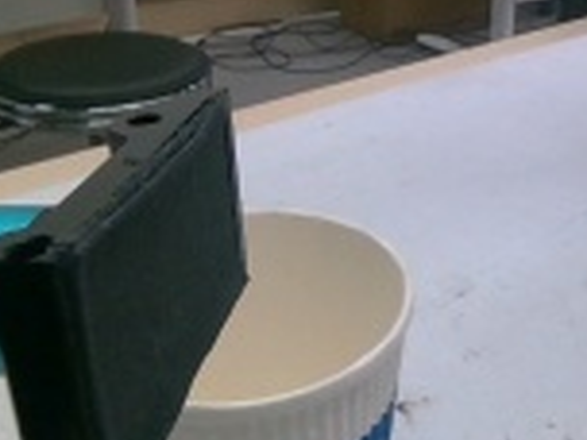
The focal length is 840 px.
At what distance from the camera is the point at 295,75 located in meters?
2.499

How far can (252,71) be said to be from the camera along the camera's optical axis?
2.525 meters

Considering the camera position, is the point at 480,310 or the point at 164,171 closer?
the point at 164,171

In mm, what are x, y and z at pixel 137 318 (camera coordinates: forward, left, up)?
(82, 13, -9)

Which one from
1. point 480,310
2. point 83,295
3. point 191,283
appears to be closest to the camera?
point 83,295

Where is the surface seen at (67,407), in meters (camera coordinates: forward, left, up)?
(0.075, 0.018, -0.015)

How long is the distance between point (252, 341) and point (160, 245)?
15.1cm

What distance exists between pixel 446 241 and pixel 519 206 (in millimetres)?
55

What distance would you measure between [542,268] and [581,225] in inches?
1.86

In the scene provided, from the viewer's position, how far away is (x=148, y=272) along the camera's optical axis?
0.084m

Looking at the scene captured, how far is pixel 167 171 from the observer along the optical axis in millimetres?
86

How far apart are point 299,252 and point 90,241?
0.154 metres

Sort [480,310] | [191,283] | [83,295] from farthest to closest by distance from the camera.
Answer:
1. [480,310]
2. [191,283]
3. [83,295]

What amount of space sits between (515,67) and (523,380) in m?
0.375

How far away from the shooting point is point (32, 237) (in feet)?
0.243

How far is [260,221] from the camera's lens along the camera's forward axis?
0.227 m

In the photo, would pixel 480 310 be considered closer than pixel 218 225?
No

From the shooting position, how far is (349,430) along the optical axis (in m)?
0.183

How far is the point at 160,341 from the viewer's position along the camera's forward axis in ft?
0.285

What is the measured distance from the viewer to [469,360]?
0.322 meters

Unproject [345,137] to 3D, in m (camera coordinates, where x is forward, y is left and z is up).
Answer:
(0.514, -0.033, 0.051)

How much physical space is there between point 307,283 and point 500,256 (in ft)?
0.598
